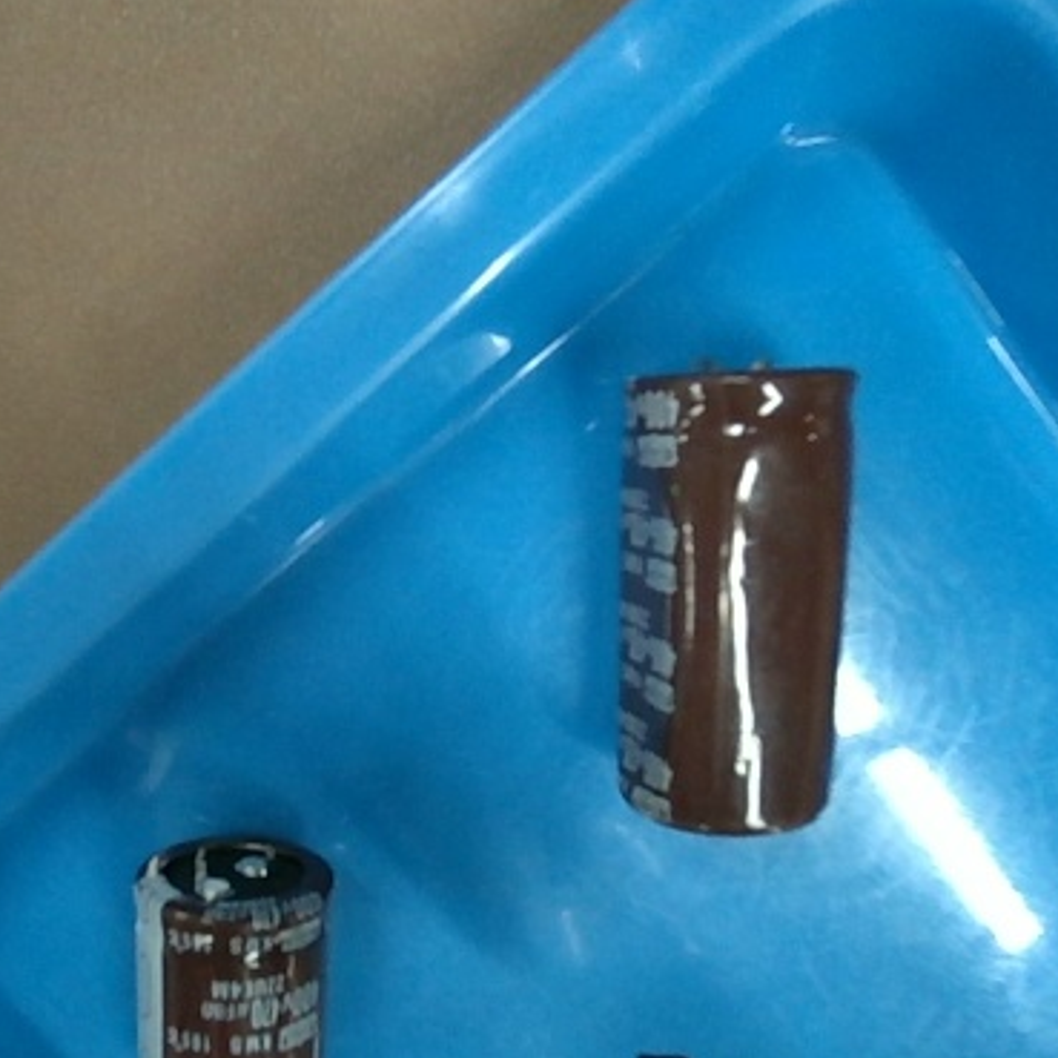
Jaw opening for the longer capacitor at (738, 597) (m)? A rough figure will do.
0.03 metres
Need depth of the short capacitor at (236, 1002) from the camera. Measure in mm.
158 millimetres
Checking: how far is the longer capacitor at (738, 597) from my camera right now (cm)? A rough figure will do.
14 centimetres
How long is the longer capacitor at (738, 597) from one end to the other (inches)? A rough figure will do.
2 inches
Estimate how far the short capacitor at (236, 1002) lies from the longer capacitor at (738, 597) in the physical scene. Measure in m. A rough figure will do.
0.09 metres
